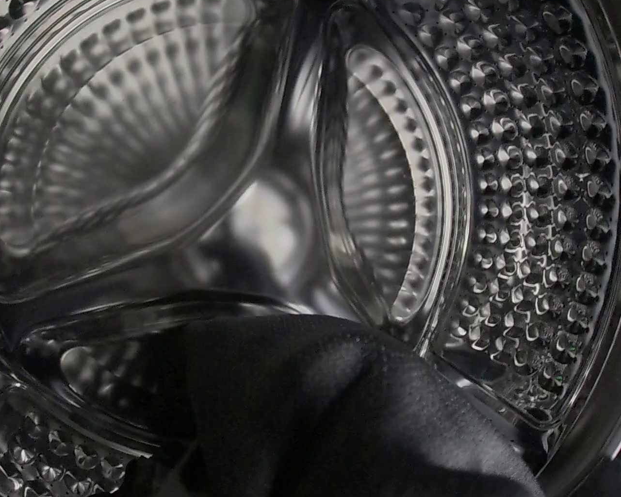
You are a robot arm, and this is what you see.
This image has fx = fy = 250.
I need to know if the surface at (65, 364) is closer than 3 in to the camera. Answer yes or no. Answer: No.
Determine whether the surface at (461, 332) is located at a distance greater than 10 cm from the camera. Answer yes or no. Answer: Yes.
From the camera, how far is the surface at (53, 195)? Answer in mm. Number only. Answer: 121
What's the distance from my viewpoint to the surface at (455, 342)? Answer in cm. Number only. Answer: 27.3
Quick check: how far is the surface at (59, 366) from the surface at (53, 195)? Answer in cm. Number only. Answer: 15.2
